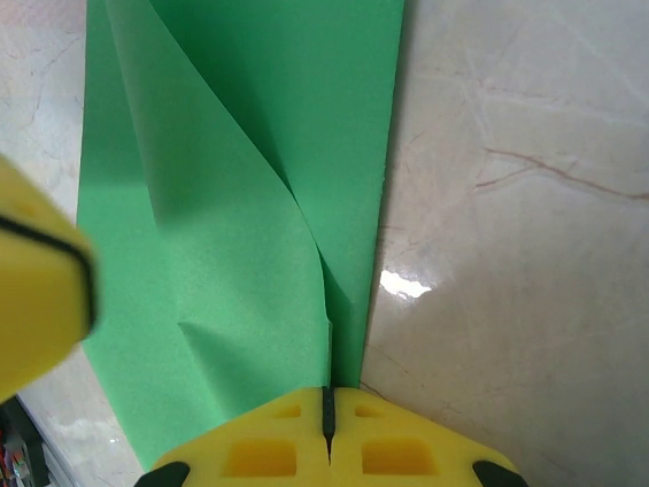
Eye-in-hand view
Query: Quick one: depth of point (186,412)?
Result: Roughly 13.3 centimetres from the viewpoint.
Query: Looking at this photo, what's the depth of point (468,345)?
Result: It's about 7.0 centimetres away.
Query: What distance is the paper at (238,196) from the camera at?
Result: 9.3 centimetres, roughly.
